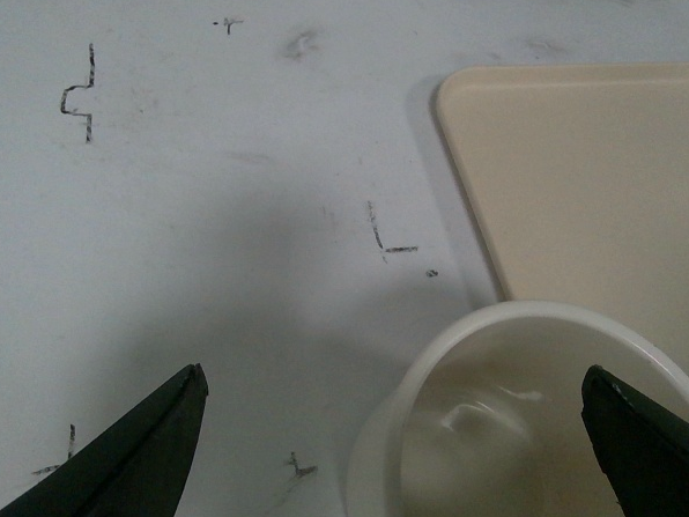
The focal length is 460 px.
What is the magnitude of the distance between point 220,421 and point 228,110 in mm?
163

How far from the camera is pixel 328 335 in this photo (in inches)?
7.87

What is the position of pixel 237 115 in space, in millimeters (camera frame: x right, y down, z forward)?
(-58, -78, 251)

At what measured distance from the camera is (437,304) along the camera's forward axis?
21.5 cm

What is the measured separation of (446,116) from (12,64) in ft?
0.78

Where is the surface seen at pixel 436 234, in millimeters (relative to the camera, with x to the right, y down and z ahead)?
(46, -12, 234)

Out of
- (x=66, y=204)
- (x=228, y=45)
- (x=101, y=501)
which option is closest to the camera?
(x=101, y=501)

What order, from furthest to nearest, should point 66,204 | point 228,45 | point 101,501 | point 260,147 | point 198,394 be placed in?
point 228,45 → point 260,147 → point 66,204 → point 198,394 → point 101,501

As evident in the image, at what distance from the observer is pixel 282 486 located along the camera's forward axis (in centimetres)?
16.8

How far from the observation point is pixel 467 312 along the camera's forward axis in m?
0.22

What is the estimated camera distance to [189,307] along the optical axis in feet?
0.65

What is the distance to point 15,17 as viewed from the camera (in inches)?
10.30

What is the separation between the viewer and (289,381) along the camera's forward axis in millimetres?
188

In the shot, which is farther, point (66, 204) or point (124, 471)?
point (66, 204)

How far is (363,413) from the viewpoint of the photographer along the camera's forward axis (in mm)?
186

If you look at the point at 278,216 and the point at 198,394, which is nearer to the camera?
the point at 198,394

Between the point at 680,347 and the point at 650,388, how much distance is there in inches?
4.60

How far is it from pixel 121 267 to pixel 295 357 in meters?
0.09

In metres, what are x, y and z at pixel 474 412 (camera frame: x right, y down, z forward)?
(0.054, 0.064, 0.189)

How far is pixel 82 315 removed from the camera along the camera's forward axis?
0.19 metres

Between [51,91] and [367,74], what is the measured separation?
173 millimetres

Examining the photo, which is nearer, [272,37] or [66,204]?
[66,204]

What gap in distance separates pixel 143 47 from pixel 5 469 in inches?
8.74
